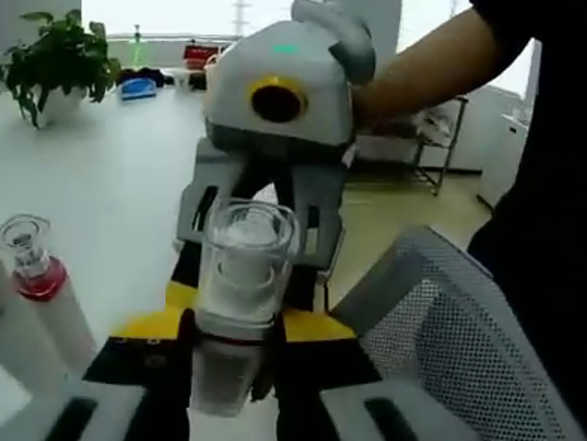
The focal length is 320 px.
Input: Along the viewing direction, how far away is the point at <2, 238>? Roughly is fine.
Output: 0.14 m
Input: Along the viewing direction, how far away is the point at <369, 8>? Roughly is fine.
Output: 1.96 m
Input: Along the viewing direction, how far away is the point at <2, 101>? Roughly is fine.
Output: 0.81 m
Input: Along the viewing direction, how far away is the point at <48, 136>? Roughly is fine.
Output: 0.62 m
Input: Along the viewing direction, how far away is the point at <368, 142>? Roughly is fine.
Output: 2.44 m
